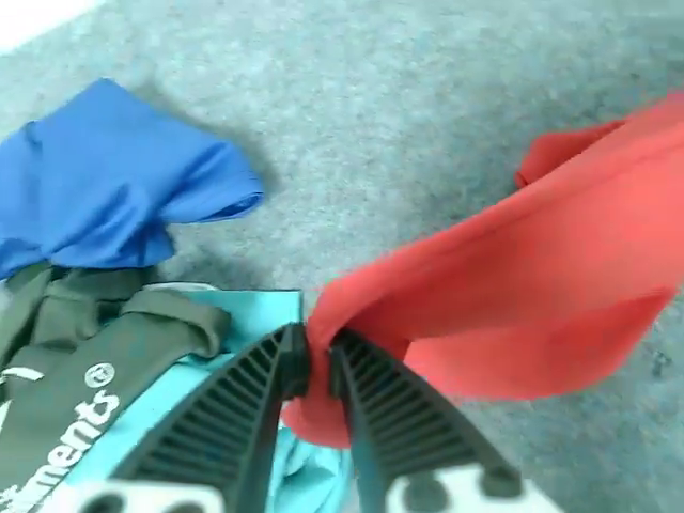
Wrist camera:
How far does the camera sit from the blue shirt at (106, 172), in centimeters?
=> 30.4 cm
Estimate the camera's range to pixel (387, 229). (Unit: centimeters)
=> 32.1 cm
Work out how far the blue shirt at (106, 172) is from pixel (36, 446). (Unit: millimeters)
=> 160 mm
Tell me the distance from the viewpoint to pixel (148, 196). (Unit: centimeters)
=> 30.3 cm
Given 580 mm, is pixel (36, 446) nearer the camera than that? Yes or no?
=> yes
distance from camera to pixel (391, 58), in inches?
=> 13.4 in
